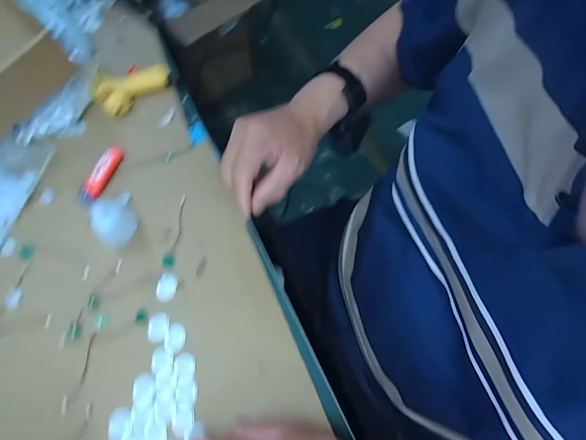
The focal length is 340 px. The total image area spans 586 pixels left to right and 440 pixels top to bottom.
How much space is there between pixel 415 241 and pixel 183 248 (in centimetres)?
27.6

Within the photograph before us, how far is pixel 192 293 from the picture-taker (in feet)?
1.32

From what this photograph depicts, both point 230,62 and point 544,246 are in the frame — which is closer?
point 544,246

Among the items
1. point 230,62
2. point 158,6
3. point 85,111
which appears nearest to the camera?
point 85,111

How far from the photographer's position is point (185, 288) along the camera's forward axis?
40.7 centimetres

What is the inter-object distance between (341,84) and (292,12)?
1.40 meters

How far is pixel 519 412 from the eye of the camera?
254 mm

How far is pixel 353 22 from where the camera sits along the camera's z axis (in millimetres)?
1642

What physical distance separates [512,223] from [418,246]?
0.391 ft

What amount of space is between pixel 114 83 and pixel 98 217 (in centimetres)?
23.2

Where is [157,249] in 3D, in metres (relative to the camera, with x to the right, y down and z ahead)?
(-0.171, 0.037, 0.425)

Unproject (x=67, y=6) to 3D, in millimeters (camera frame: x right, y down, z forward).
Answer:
(-369, -349, 551)

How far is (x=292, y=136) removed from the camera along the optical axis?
33.7 centimetres

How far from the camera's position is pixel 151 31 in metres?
0.56

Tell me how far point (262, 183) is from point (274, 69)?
1419 mm

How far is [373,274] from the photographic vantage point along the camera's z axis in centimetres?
39.6

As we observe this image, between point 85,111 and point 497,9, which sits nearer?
point 497,9

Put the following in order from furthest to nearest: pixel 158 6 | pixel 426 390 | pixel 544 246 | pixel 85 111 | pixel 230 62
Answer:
pixel 230 62 > pixel 158 6 > pixel 85 111 > pixel 426 390 > pixel 544 246

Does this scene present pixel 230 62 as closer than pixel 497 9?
No

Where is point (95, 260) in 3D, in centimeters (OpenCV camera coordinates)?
(-24.2, 5.0, 41.2)

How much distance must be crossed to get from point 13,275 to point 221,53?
4.211 feet

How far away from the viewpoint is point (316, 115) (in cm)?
36.5

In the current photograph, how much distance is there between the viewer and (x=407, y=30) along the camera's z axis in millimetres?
397
